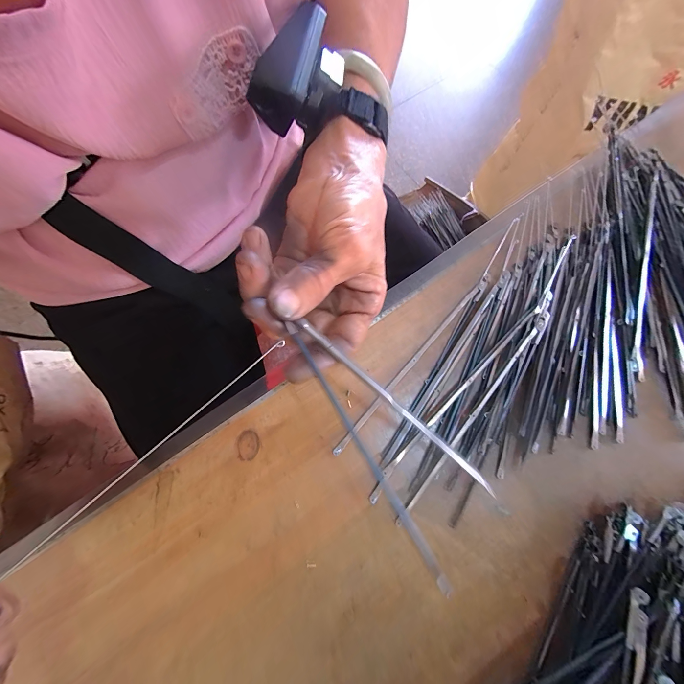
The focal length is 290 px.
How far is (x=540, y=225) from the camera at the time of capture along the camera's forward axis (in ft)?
0.860

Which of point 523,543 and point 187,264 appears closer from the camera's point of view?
point 523,543

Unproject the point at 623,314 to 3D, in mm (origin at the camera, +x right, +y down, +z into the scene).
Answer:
(228, -22, 239)

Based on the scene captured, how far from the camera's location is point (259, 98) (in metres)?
0.173

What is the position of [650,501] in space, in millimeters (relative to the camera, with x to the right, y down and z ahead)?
(218, 113, 209)

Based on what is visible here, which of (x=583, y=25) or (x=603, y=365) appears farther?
(x=583, y=25)

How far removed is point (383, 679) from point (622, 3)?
2.715 feet

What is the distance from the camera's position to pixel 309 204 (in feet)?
0.603

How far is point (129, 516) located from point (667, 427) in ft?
1.298

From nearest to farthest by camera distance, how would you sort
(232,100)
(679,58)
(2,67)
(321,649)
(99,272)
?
1. (2,67)
2. (321,649)
3. (232,100)
4. (99,272)
5. (679,58)

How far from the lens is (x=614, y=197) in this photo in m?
0.265

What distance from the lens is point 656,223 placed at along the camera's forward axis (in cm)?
25.6

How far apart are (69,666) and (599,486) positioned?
36.3 cm

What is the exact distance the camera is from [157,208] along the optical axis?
238 mm

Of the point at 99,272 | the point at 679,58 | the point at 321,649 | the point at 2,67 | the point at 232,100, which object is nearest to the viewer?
the point at 2,67

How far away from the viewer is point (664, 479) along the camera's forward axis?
21.4 cm

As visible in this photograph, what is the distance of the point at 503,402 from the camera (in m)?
0.223

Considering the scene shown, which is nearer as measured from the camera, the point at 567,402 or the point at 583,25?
the point at 567,402

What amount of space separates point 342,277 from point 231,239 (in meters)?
0.182

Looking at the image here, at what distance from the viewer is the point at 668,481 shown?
213 mm

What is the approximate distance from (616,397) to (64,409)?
2.248ft

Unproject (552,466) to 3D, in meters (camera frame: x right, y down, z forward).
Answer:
(0.153, 0.090, 0.215)

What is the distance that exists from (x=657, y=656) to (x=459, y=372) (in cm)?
16.9
